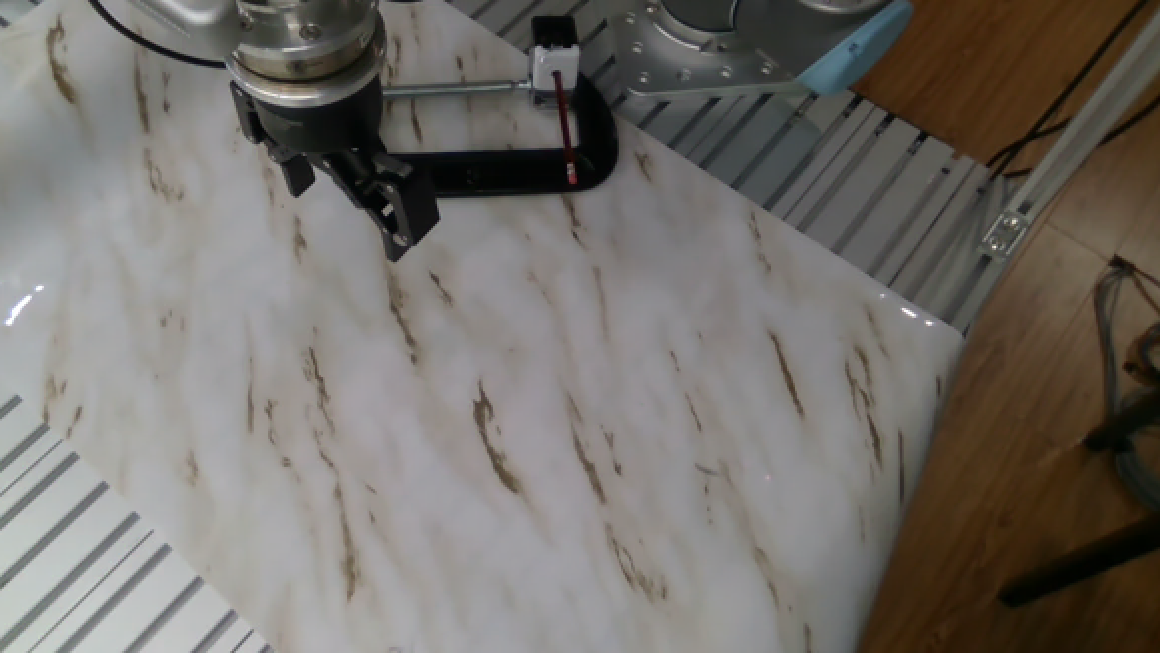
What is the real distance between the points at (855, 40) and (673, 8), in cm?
22.0
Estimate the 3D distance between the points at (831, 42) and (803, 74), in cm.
4.6
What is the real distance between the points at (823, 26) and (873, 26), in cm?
4.4
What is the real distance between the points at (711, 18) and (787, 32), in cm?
11.8
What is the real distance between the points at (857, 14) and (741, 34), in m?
0.134
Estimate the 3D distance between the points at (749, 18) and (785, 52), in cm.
5.1
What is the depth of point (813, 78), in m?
0.893
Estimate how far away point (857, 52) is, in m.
0.858
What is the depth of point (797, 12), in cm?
85.5
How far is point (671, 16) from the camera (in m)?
1.008
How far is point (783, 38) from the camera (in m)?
0.892
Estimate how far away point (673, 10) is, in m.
1.000
